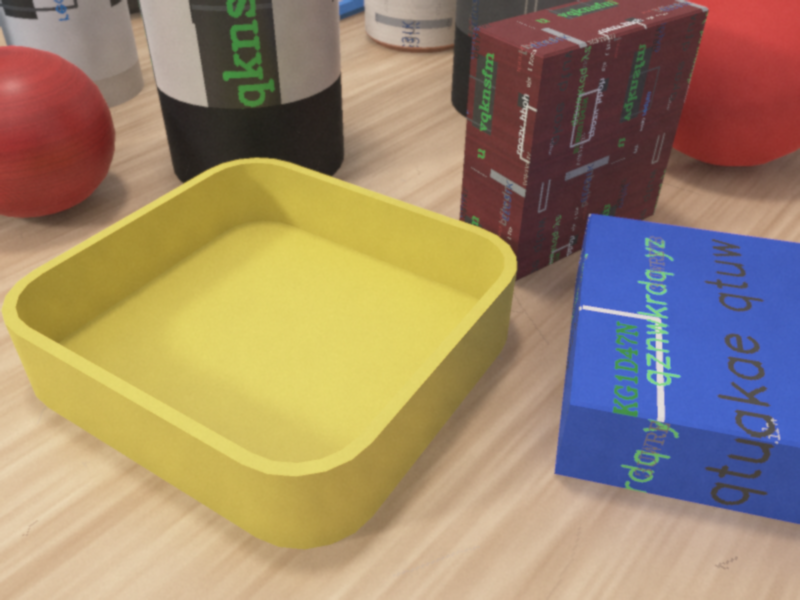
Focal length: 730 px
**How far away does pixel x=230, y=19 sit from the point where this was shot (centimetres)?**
25 centimeters

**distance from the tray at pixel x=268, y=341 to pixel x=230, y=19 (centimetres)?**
11 centimeters

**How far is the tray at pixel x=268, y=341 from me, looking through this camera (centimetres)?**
23 centimeters

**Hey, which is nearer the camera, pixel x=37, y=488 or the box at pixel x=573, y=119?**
pixel x=37, y=488

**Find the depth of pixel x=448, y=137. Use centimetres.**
35 centimeters

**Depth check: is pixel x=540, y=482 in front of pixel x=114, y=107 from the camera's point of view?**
yep

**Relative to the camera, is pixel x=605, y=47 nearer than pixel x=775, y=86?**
yep

